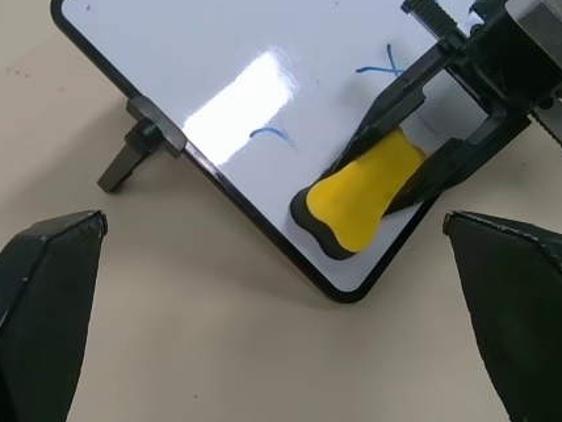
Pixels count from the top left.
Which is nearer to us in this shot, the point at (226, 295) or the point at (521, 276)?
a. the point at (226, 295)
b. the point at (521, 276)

b

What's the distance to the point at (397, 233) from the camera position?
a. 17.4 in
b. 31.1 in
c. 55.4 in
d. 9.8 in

d

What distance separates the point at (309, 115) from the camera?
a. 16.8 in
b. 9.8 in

b

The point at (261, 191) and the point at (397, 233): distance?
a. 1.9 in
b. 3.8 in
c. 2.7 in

c

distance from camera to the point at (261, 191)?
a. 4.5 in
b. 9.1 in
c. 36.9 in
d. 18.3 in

b

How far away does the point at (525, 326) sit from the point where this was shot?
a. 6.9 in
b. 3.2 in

b

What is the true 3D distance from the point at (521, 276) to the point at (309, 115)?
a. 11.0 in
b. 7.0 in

b

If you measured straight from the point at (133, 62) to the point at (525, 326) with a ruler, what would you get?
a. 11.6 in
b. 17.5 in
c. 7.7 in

c

